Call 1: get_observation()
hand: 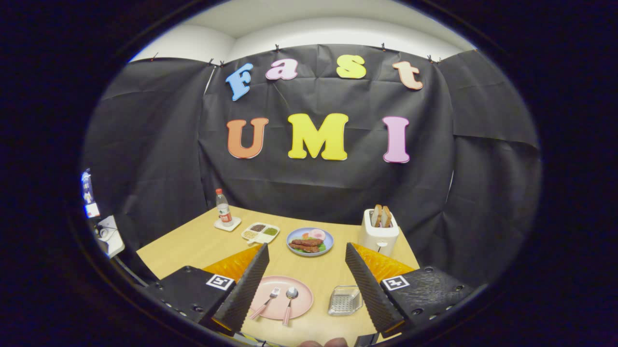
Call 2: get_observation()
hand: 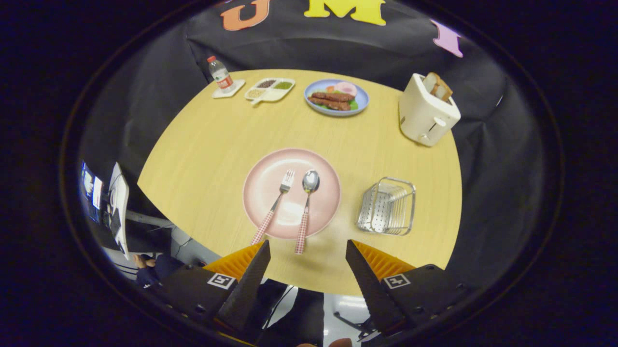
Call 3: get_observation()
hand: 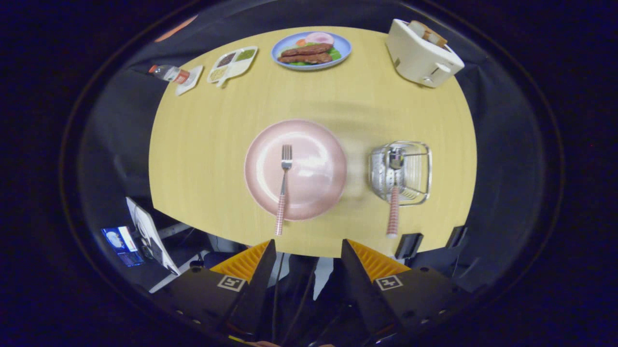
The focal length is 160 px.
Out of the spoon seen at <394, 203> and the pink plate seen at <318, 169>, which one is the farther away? The pink plate
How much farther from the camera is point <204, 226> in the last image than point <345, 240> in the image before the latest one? 6cm
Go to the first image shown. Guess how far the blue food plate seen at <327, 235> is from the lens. 63cm
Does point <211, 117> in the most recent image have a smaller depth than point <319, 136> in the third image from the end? Yes
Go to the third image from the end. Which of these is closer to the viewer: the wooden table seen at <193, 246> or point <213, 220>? The wooden table seen at <193, 246>
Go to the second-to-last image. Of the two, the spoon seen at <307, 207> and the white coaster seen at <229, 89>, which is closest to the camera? The spoon
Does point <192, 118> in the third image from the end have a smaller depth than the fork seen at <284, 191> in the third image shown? No
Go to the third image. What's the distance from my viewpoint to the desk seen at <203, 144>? 31cm
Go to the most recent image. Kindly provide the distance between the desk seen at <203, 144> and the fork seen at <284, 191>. 26cm
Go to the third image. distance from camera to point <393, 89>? 26cm
